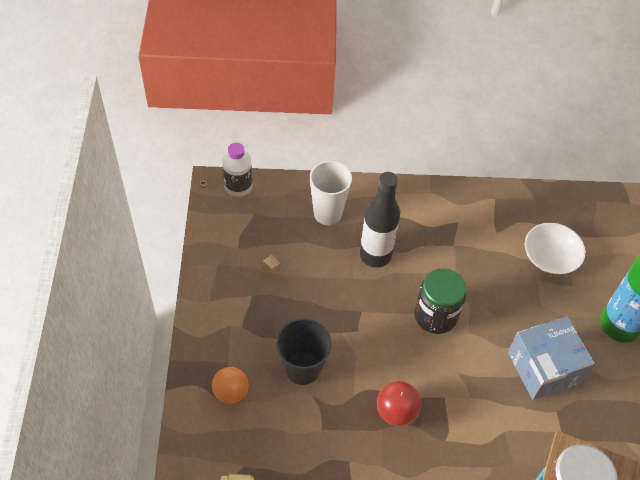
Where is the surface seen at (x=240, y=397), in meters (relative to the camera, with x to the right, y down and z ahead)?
(-0.130, 0.257, 1.443)

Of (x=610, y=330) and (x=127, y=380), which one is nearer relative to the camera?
(x=610, y=330)

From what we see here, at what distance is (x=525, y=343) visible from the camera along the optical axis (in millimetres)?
1466

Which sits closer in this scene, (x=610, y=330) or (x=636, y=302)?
(x=636, y=302)

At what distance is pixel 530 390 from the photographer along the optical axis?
4.890ft

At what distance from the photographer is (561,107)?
2761mm

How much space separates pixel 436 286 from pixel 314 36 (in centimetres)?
129.8

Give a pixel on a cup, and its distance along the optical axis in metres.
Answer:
(303, 350), 1.519 metres

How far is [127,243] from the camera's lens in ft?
6.16

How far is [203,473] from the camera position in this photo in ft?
4.61

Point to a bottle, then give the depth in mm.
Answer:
(237, 170), 1635 mm

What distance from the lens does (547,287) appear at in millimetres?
1616

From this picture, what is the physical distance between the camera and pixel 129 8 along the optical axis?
2.93 metres

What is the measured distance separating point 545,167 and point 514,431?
132.8cm

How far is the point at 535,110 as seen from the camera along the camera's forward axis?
9.022ft

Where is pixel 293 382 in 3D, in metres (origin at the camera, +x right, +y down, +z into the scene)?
(-0.045, 0.240, 1.493)

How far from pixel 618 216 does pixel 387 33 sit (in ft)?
4.60

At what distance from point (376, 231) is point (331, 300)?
0.16m

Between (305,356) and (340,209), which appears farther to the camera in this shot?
(340,209)
